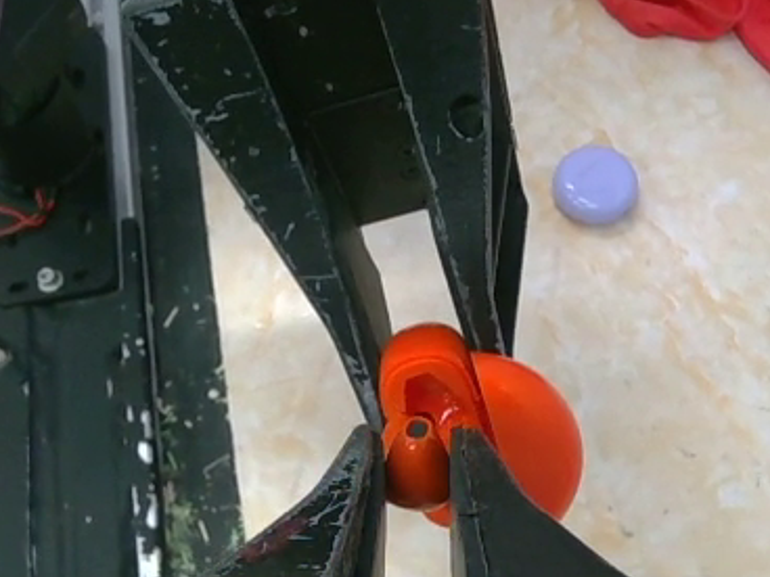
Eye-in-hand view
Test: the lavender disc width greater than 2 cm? yep
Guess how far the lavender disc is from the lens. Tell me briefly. About 47.2 cm from the camera.
